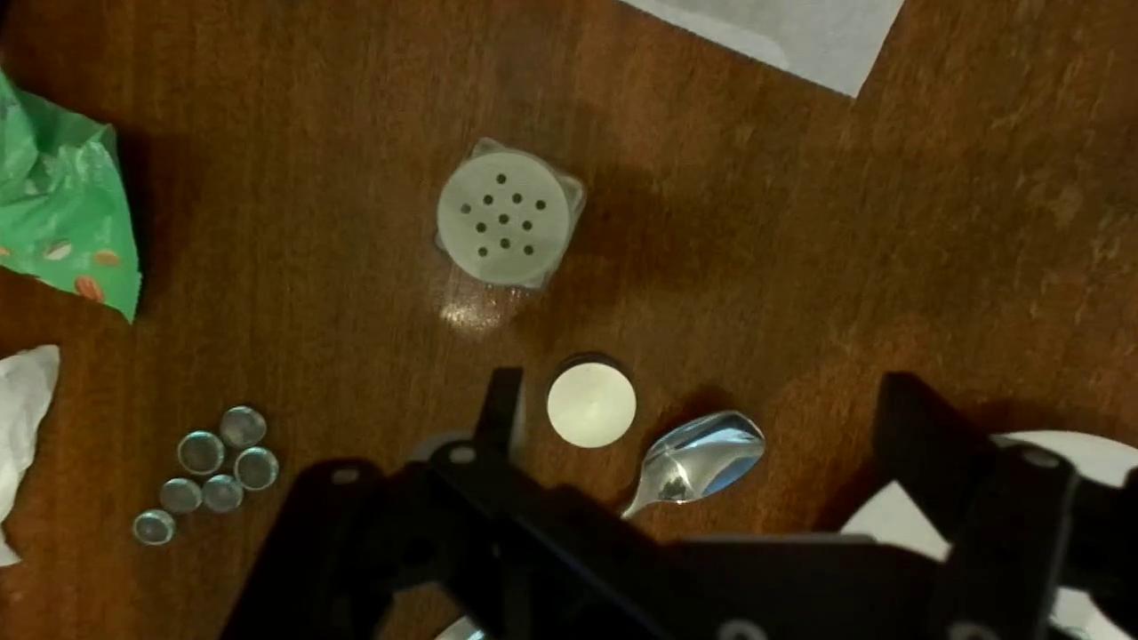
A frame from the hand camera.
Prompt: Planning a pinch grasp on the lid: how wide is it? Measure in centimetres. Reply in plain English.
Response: Around 4.2 centimetres, I'd say.

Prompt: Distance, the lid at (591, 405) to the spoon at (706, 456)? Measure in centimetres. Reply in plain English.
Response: Roughly 5.7 centimetres in a straight line.

